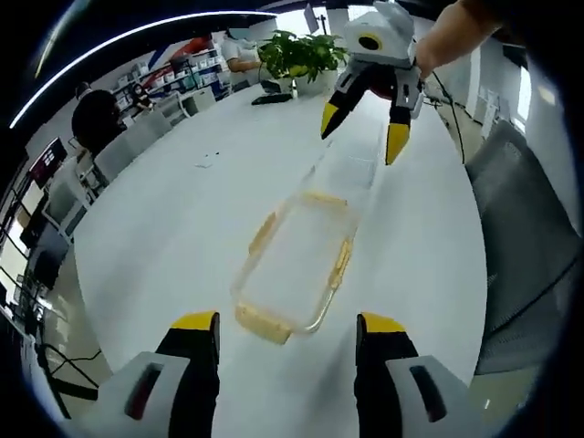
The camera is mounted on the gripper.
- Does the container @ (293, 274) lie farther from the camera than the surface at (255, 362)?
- Yes.
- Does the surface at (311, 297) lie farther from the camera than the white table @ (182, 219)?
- No.
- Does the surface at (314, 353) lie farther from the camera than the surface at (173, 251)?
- No.
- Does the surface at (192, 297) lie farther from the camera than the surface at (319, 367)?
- Yes.
